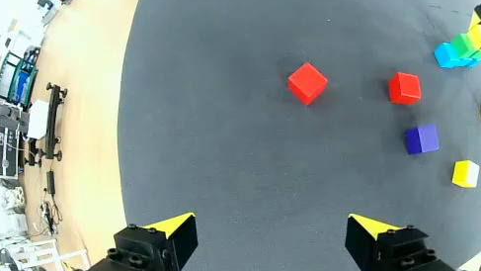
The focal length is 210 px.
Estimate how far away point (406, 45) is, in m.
0.238
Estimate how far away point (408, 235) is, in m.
0.066
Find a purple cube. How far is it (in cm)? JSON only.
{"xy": [422, 138], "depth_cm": 18.9}
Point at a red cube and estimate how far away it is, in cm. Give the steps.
Pixel: (305, 82)
Endpoints: (296, 71), (318, 94)
Apparent span = √((318 − 296)² + (94 − 71)²) = 32 px
Real span ≈ 3.4 cm
Distance from the camera = focal length × real span ÷ apparent span = 210 × 3.4 ÷ 32 = 22.3 cm
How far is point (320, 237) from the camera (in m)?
0.211
